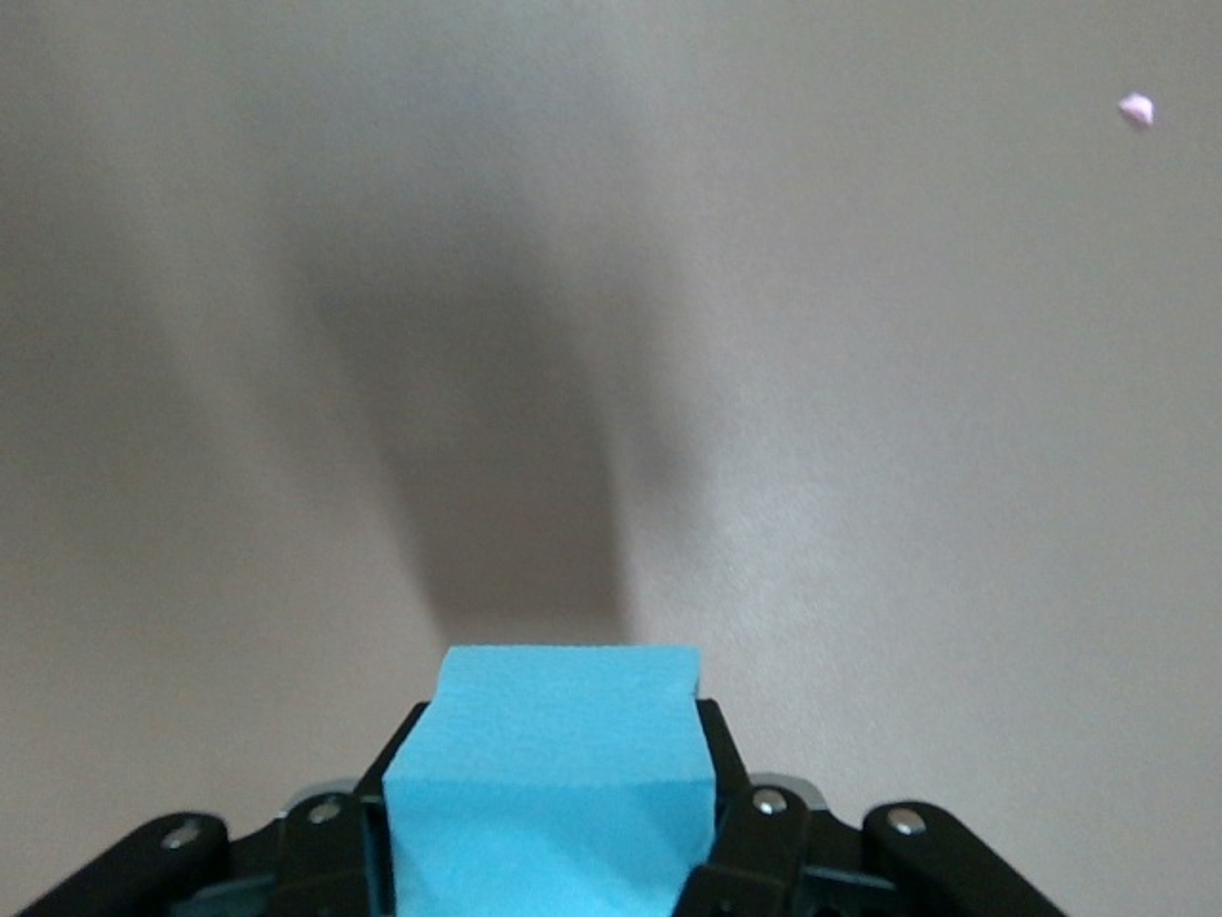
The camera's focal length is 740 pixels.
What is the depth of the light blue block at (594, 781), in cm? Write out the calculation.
Physical span ≈ 5.3 cm
Edge pixels: (384, 781), (713, 781)
Span in the image = 713 - 384 = 329 px
Distance from the camera = focal length × physical span / span in the image = 740 × 5.3 / 329 = 11.9 cm
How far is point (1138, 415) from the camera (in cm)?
24.6
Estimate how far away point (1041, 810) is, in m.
0.261
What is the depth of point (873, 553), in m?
0.253
